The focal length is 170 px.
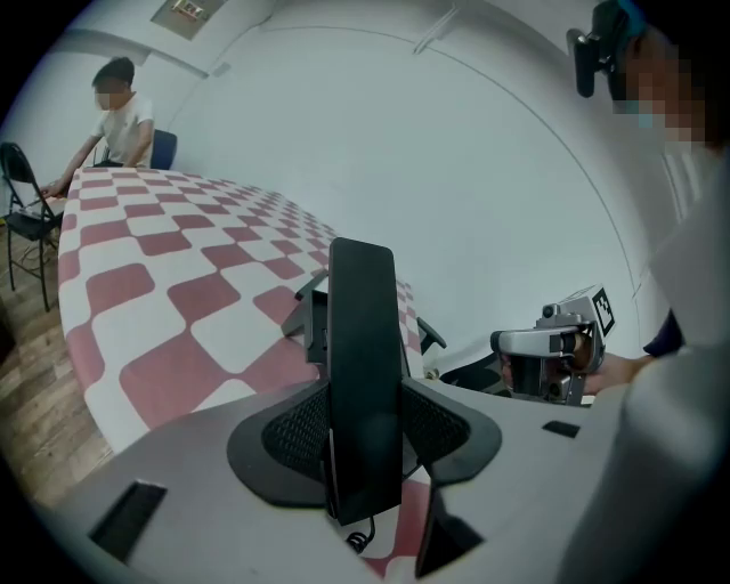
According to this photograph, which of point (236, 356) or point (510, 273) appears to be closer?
point (236, 356)

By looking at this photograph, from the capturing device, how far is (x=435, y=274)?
0.896 meters

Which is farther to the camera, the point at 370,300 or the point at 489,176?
the point at 489,176

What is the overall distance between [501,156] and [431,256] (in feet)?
2.240

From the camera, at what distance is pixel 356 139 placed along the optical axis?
0.752 m

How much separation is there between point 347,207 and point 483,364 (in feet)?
3.721

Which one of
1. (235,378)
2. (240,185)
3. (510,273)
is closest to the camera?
(235,378)

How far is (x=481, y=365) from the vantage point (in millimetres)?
782

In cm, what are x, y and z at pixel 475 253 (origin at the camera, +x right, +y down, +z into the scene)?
(58.8, -21.0, 81.5)

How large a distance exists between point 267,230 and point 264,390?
16.64 inches

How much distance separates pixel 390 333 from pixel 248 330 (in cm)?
17.2

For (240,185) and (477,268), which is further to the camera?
(477,268)

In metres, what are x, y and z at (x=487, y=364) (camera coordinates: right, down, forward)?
(0.656, 0.382, 0.767)

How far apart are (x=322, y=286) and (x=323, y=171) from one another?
2.800 feet

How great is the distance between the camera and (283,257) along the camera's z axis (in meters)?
0.364

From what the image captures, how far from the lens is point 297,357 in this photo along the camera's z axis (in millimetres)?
193

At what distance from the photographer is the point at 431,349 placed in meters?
0.963

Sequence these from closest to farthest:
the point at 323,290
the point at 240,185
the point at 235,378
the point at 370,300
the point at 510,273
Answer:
the point at 370,300 < the point at 235,378 < the point at 323,290 < the point at 240,185 < the point at 510,273

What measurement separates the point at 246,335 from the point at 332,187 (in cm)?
94.2

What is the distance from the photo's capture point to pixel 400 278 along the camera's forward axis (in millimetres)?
917

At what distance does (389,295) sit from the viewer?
0.344ft

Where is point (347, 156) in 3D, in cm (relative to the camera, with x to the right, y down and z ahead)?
(-9.5, -74.5, 79.4)

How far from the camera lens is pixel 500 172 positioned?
0.650 metres
